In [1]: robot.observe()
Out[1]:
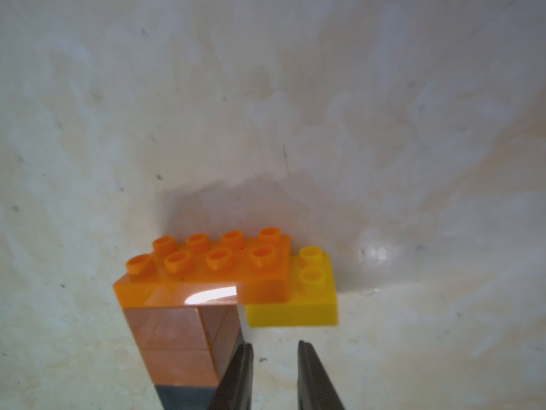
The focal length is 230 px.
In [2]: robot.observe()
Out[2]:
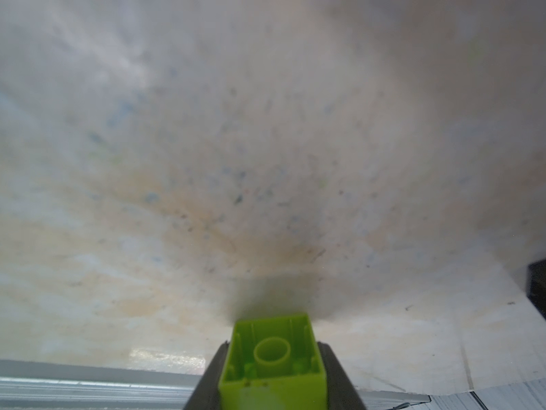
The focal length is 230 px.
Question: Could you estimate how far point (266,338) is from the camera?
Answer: It's roughly 8.6 cm from the lens.

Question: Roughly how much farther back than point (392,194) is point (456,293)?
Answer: Close to 3.7 cm.

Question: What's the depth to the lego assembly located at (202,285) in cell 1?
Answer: Looks like 7.5 cm.

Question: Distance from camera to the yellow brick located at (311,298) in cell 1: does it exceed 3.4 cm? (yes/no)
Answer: yes

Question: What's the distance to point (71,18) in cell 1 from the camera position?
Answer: Roughly 8.6 cm.

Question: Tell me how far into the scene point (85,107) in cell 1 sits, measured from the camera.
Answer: The camera is 9.5 cm from point (85,107) in cell 1.

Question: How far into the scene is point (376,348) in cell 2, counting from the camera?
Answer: Around 13.6 cm.

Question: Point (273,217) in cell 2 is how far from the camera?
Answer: Depth: 5.4 cm.

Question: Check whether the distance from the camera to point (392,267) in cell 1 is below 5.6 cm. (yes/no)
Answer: no

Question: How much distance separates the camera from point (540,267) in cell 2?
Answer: About 7.5 cm.

